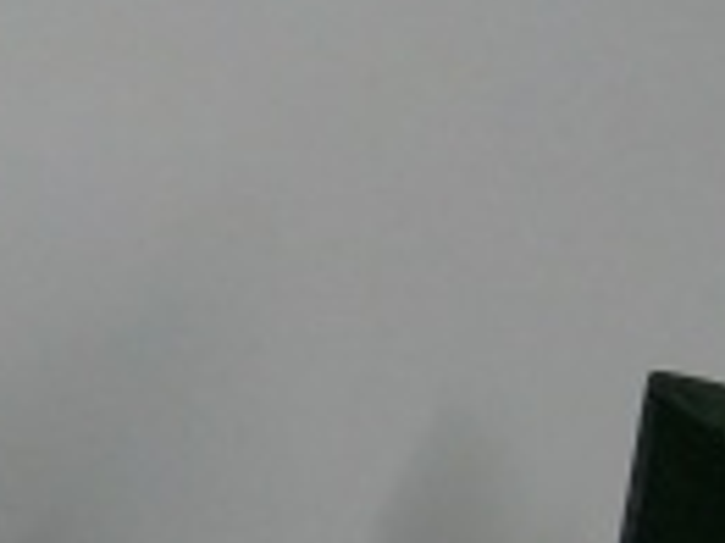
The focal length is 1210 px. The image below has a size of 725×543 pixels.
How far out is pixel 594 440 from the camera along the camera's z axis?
0.156 meters

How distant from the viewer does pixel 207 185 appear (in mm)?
169

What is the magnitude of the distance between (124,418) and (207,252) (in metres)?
0.029

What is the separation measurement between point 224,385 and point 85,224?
0.031 metres

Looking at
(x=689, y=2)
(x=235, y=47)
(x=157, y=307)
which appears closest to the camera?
(x=157, y=307)

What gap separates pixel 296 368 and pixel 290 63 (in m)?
0.057

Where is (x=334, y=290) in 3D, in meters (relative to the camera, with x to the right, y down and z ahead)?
(-0.004, 0.003, 0.162)

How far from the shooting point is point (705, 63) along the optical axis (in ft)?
0.686

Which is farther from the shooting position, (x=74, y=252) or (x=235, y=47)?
(x=235, y=47)

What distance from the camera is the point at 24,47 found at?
0.179 m

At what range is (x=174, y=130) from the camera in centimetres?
17.5

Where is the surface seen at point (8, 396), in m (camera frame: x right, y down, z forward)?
(-0.043, 0.015, 0.140)

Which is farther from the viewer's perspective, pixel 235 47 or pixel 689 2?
pixel 689 2

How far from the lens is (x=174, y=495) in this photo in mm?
137

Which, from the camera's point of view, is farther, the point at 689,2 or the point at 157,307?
the point at 689,2

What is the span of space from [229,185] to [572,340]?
0.166ft

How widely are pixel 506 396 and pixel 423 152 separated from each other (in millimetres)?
42

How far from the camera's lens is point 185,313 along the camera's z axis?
0.154 m

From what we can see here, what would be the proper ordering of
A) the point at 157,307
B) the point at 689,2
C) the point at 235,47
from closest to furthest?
the point at 157,307 → the point at 235,47 → the point at 689,2

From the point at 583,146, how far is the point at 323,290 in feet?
0.168

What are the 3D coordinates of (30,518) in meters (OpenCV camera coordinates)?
(-0.038, 0.028, 0.131)

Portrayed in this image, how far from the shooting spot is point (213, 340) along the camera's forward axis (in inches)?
6.01

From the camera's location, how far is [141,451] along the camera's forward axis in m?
0.140
